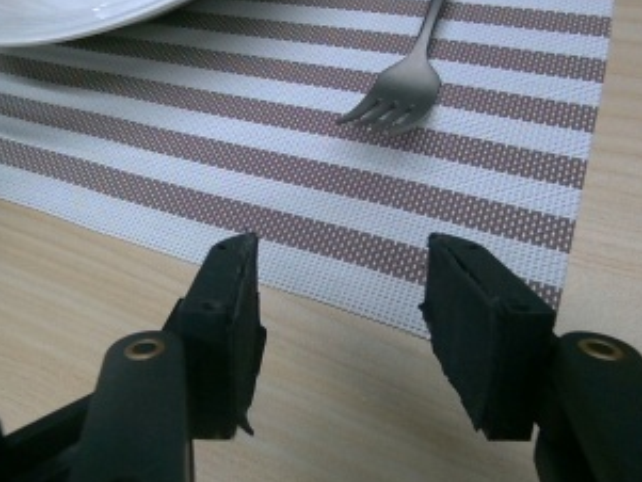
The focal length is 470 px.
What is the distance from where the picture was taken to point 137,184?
0.557 ft

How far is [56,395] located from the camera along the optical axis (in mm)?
136

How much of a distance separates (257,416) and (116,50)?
17.8 cm

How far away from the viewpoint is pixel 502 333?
0.070 meters

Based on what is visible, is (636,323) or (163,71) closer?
(636,323)

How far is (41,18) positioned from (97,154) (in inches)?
2.73

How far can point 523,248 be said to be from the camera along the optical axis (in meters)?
0.137

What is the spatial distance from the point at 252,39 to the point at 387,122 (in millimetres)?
87

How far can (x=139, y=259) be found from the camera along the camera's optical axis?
15.5cm

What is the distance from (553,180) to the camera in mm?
146

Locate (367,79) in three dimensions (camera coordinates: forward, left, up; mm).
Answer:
(177, -18, 61)

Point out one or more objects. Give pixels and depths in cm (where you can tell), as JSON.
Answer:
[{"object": "fork", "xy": [406, 84], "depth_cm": 17.0}, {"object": "plate", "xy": [43, 9]}]

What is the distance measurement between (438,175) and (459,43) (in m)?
0.062

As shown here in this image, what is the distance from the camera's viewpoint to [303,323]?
0.447 ft

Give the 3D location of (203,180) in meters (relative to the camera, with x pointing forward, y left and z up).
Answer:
(0.166, 0.042, 0.022)

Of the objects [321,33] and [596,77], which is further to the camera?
[321,33]

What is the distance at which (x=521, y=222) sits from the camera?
0.463 ft

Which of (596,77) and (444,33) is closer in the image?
(596,77)
